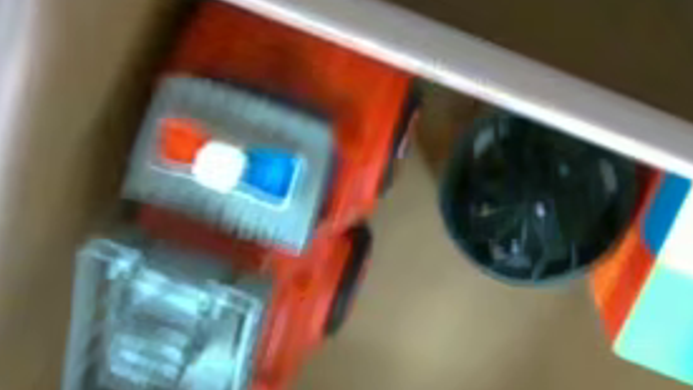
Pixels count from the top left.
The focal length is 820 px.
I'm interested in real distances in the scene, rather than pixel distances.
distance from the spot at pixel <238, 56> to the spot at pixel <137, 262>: 5.4 cm
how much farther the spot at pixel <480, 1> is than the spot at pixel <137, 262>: 5.1 cm
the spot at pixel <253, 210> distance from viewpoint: 18.0 cm
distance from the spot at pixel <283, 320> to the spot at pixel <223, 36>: 6.9 cm
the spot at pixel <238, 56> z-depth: 19.5 cm
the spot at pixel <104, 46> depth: 17.9 cm
